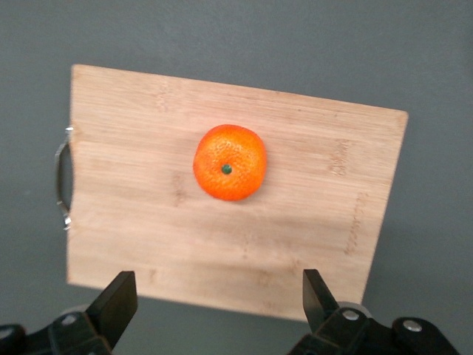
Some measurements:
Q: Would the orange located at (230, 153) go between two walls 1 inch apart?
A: No
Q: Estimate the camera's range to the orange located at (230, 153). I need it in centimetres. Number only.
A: 23.5
